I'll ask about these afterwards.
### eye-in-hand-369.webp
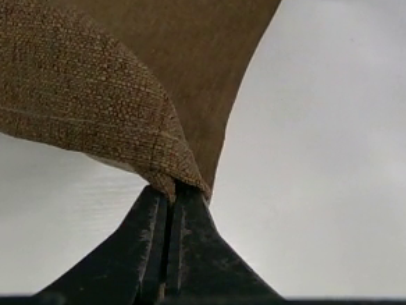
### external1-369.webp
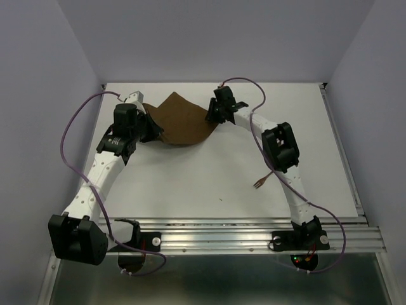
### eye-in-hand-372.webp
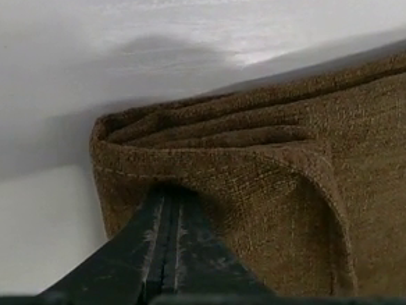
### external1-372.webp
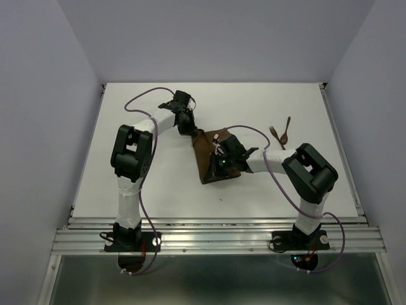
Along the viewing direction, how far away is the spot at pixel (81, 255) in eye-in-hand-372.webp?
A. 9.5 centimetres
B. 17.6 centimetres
B
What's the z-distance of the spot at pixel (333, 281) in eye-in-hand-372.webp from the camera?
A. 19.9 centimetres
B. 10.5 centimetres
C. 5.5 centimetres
A
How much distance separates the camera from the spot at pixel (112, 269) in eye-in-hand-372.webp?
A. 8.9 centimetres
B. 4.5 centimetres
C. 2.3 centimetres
A
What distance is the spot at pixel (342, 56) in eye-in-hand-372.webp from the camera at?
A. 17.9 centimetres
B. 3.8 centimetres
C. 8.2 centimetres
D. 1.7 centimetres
A
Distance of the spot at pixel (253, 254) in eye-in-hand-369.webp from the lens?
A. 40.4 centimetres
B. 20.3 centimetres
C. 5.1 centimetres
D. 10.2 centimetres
A
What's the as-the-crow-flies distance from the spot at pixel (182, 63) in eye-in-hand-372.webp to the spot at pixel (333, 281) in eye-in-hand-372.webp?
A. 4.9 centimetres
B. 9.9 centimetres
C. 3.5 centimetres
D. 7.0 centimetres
B
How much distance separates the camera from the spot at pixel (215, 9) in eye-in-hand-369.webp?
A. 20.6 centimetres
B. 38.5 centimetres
B
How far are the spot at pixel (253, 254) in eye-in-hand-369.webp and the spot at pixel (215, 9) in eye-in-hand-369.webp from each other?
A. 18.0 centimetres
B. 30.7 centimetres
A
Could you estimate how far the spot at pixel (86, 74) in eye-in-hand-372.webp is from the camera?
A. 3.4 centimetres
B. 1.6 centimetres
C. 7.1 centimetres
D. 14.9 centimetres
D
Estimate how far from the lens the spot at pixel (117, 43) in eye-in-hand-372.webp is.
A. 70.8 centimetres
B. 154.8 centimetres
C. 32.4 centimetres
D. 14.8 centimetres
D
